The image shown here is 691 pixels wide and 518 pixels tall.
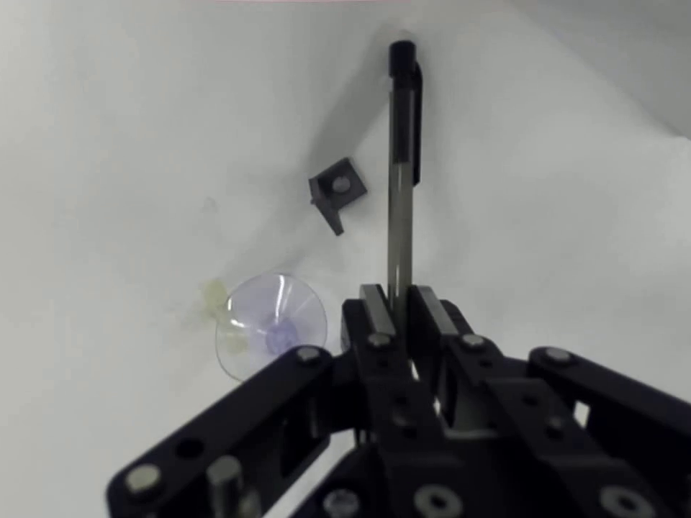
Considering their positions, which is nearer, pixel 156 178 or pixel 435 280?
pixel 156 178

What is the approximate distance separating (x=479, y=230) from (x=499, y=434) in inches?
4.42

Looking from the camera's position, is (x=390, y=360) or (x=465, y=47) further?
(x=465, y=47)

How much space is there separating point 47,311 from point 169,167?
0.260 feet

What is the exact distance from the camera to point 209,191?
0.18 meters

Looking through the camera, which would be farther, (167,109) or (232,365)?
(232,365)

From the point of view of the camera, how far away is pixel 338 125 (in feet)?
0.57

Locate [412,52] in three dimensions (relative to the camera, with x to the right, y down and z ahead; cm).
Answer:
(2.2, -6.8, 16.4)

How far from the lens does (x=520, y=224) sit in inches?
7.80

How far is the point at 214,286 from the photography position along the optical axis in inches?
7.58

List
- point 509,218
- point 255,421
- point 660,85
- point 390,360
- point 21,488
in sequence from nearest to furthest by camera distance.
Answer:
point 255,421, point 390,360, point 660,85, point 509,218, point 21,488

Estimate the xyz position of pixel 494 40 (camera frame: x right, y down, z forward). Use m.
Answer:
(0.049, -0.073, 0.170)

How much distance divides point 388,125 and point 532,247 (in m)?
0.08

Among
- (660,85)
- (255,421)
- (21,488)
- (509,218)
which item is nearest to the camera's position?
(255,421)

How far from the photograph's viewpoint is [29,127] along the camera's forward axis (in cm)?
16.0

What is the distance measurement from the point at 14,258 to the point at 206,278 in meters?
0.07

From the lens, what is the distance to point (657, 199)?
0.20m

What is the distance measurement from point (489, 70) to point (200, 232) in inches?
4.63

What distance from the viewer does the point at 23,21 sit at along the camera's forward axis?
14.8cm

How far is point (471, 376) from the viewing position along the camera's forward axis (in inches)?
4.43

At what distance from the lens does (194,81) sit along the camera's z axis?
162 mm

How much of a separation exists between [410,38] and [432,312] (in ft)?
0.30

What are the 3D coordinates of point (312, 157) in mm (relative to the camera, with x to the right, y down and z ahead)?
(-12, -37, 177)
